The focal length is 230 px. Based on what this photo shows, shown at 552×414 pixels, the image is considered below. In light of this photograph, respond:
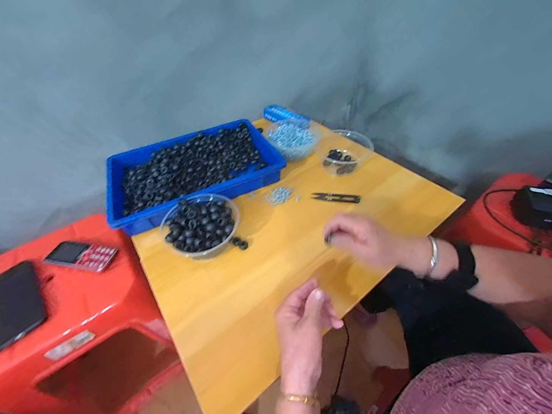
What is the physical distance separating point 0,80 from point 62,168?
0.181m

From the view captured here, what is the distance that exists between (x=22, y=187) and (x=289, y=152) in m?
0.604

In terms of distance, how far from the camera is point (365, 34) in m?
0.805

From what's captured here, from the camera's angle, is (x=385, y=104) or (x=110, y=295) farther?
(x=385, y=104)

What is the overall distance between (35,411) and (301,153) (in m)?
0.724

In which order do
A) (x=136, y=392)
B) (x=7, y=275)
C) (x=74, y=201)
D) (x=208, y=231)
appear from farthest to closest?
(x=136, y=392)
(x=74, y=201)
(x=7, y=275)
(x=208, y=231)

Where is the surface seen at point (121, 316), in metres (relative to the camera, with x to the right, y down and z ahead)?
(-0.291, 0.206, 0.443)

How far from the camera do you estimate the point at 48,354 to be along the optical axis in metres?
0.395

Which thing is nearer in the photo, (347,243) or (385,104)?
(347,243)

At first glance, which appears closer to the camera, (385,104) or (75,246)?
(75,246)

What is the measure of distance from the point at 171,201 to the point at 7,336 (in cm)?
32.7

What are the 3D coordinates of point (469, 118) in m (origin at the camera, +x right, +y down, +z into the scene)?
(0.602, -0.276, 0.732)

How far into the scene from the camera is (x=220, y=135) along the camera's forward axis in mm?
633

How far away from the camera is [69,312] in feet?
1.357

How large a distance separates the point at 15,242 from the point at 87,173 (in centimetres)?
22.4

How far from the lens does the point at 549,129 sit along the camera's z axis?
1.954ft

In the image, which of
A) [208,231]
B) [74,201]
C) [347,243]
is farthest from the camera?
[74,201]

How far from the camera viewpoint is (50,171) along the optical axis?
20.89 inches

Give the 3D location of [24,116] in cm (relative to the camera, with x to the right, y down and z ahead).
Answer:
(-49.9, -17.9, 46.6)

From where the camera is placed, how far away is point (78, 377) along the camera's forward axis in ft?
2.099

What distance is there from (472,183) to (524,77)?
49.2 centimetres

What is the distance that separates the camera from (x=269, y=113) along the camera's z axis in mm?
756

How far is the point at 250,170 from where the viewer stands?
1.915ft
